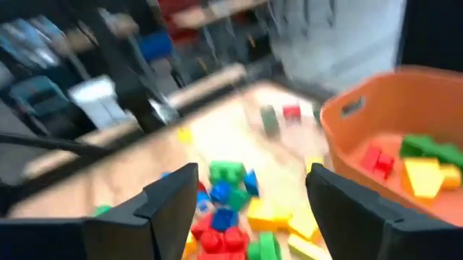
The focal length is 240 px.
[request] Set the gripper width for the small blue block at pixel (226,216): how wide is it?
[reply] 3.6 cm.
